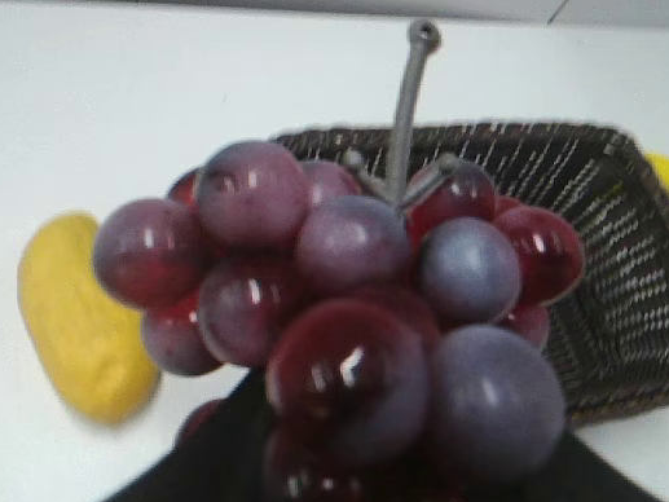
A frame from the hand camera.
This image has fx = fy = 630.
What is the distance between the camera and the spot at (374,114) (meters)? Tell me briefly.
The camera depth at the spot at (374,114) is 0.495 m.

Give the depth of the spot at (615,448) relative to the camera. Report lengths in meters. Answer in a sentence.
In this image, the depth of the spot at (615,448) is roughly 0.452 m.

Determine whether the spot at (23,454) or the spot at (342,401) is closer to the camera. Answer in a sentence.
Checking the spot at (23,454) against the spot at (342,401), the one with less depth is the spot at (342,401).

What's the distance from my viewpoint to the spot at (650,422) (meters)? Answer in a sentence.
The spot at (650,422) appears at a camera distance of 0.468 m.

